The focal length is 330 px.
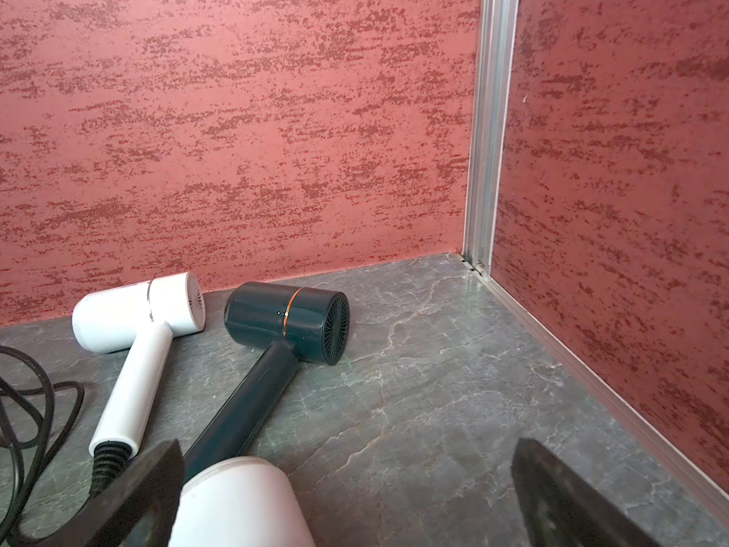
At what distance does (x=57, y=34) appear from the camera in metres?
0.34

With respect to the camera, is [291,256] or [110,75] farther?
[291,256]

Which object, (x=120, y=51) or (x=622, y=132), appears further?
(x=120, y=51)

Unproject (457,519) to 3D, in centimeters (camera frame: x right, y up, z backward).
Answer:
(5.8, -14.4, -21.0)

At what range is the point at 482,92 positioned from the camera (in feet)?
1.47

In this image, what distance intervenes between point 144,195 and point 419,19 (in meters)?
0.41

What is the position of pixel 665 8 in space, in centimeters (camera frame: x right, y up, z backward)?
(22.0, 18.0, -25.4)

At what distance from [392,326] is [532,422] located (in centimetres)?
15.8

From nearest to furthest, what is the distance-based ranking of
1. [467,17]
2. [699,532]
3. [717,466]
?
[699,532] < [717,466] < [467,17]

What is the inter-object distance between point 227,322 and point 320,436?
0.14 m

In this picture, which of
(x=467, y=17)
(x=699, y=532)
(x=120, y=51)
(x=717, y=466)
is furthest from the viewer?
(x=467, y=17)

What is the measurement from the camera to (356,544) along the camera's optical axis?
0.20 meters

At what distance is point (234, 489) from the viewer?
0.519 feet

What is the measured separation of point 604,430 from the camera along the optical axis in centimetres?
25.5

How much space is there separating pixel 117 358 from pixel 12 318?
0.858 feet

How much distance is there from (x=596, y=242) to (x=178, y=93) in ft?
1.59

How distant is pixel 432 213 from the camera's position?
1.708 feet

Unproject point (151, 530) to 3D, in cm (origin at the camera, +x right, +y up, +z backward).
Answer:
(-5.4, -6.1, -8.1)

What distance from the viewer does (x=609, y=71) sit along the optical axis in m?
0.30

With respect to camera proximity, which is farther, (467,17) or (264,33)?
(467,17)

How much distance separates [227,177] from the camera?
0.43 metres

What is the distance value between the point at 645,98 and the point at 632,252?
0.387 feet

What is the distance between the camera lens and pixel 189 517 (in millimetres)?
147
